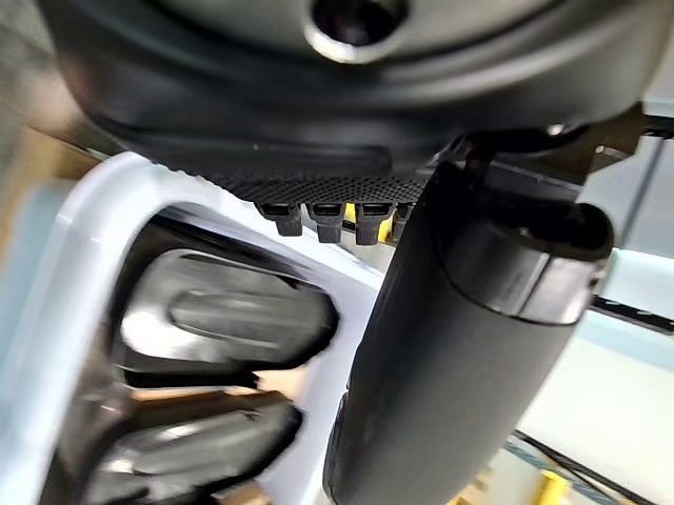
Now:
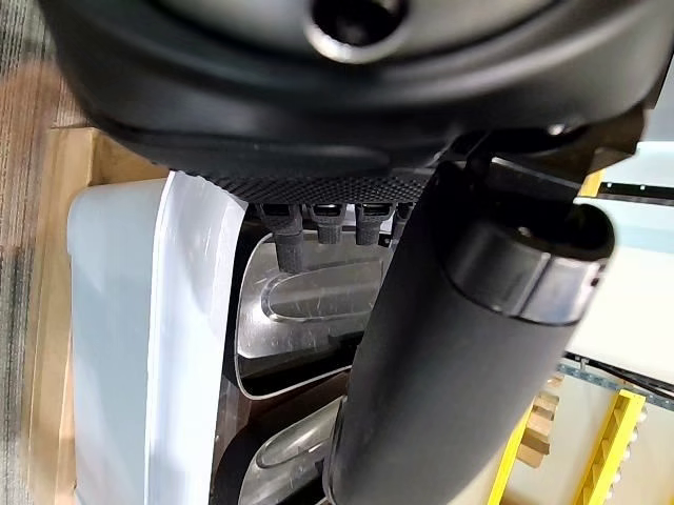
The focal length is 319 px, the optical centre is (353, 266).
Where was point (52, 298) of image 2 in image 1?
out of view
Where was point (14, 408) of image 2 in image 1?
out of view
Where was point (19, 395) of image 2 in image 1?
out of view
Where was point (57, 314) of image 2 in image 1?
out of view
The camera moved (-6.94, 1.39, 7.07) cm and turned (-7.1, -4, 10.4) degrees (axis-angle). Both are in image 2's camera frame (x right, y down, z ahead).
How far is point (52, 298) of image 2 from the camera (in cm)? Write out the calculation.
Match in image 1: out of view, so can't triangulate
Depth: about 45.8 cm
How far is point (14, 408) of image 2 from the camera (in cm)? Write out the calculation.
Match in image 1: out of view, so can't triangulate
Depth: about 45.2 cm
